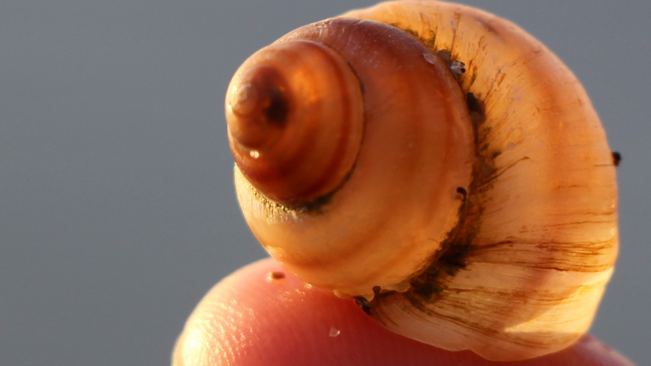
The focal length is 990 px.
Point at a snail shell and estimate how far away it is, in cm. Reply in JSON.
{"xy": [432, 173], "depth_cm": 4.1}
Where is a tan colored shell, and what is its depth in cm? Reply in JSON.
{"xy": [507, 196], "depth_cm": 4.2}
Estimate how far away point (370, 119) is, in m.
0.041
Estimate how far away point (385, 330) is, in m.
0.047
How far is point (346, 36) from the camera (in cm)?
4.1
